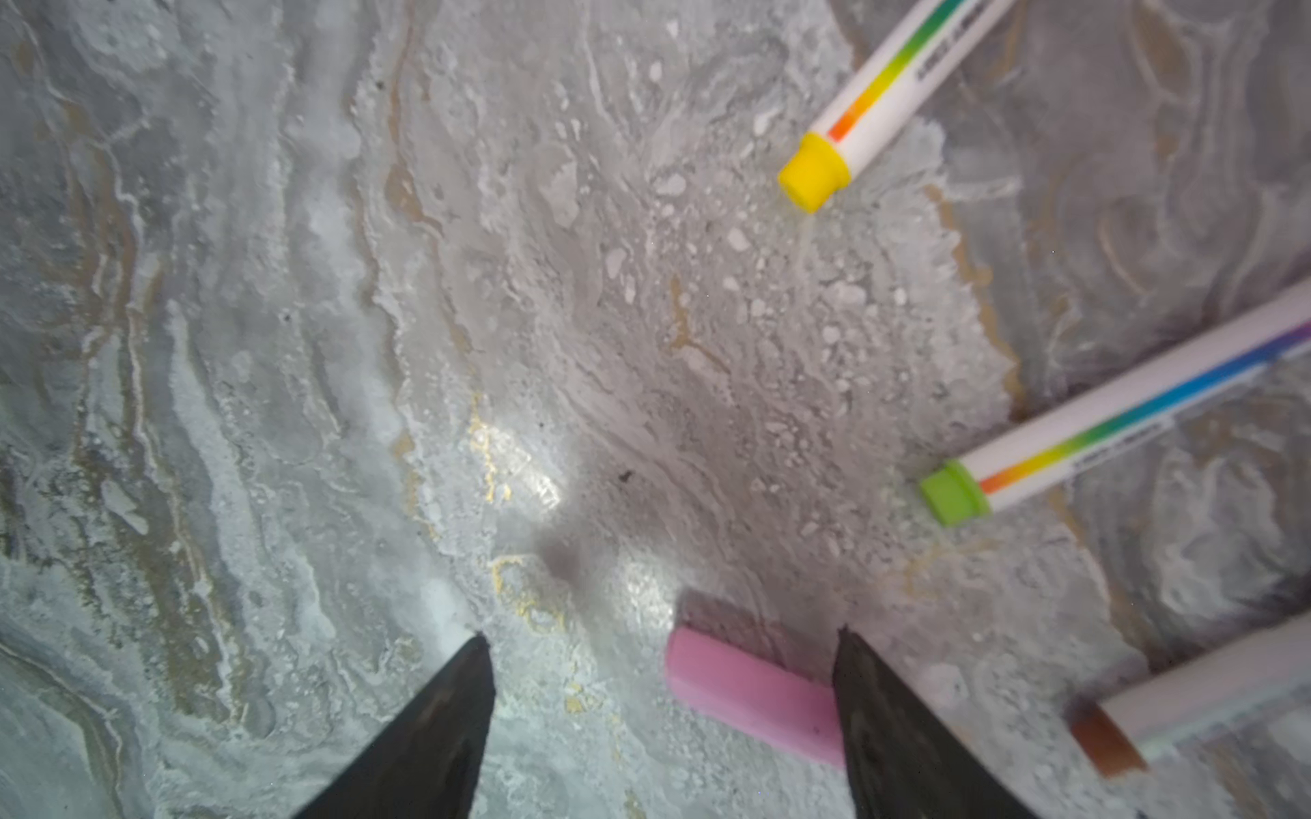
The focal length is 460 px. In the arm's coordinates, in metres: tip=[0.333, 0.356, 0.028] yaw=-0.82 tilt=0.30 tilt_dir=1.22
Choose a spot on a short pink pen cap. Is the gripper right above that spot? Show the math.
Short pink pen cap: pixel (752, 698)
Spot straight below the gripper: (660, 631)
Error right in the image ≈ 0.021 m
Error up in the image ≈ -0.007 m
Image right, in the arm's axes = (cos(yaw), sin(yaw)) = (cos(-0.82), sin(-0.82)) = (0.682, -0.731)
Image up, in the arm's axes = (-sin(yaw), cos(yaw)) = (0.731, 0.682)
Move = error right · image right + error up · image up = 0.021 · (0.682, -0.731) + (-0.007) · (0.731, 0.682) = (0.009, -0.020) m
New position = tip + move = (0.333, 0.356) + (0.009, -0.020) = (0.342, 0.336) m
Distance to move = √(0.009² + (-0.020)²) = 0.022 m
Lined up (within 0.02 m)? 0.022 ≥ 0.02, so no
